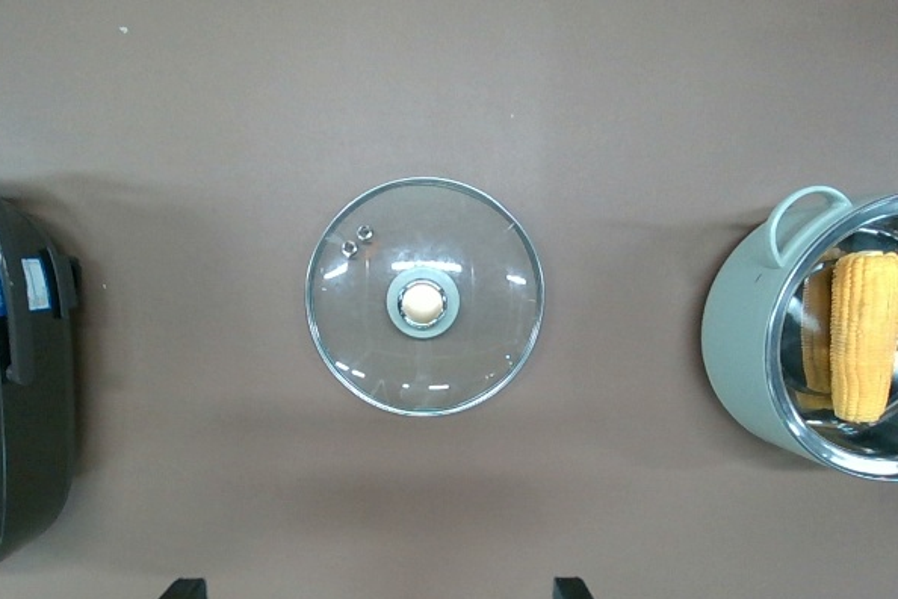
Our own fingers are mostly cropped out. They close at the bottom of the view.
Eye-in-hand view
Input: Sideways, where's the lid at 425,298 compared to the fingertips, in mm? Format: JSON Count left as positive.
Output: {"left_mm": -16}
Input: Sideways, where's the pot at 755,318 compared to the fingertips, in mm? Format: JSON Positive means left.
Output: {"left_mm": -292}
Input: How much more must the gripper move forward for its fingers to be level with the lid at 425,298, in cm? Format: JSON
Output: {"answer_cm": 38.2}
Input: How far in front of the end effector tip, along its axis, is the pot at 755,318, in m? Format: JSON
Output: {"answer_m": 0.333}
